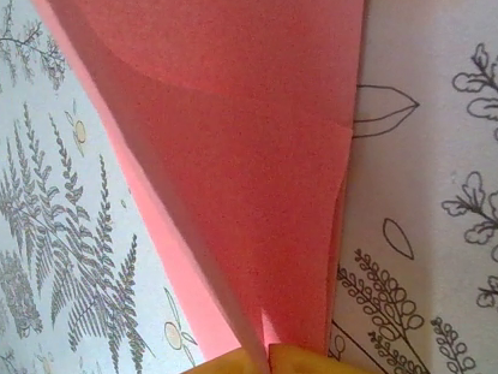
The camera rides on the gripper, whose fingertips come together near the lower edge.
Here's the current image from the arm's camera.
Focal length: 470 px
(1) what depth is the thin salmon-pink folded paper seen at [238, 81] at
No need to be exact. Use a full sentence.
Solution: The camera depth at the thin salmon-pink folded paper seen at [238, 81] is 3 in.
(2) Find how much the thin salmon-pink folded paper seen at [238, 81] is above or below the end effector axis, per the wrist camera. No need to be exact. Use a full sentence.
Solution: Relative to where the jaws point in the wrist view, the thin salmon-pink folded paper seen at [238, 81] is 2 in up.
